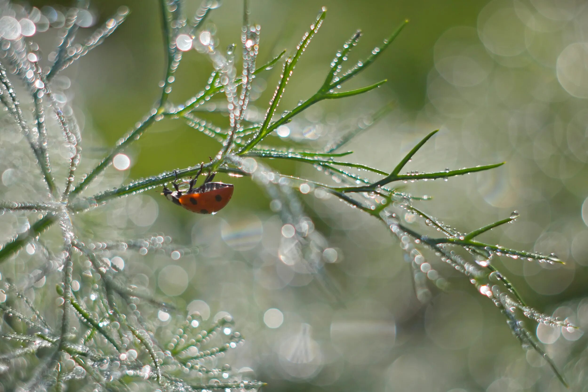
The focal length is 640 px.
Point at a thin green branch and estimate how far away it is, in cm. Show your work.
Pixel: (145, 186)
Endpoints: (0, 251), (247, 173)
Size in pixels = √((247 − 0)² + (251 − 173)²) = 259 px
Physical size ≈ 2.2 cm
Depth = focal length × physical size ÷ size in pixels = 640 × 2.2 ÷ 259 = 5.4 cm
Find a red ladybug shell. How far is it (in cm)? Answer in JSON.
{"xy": [207, 198], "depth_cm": 7.0}
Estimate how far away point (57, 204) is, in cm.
5.7
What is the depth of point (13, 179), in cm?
7.8
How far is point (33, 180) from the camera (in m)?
0.079
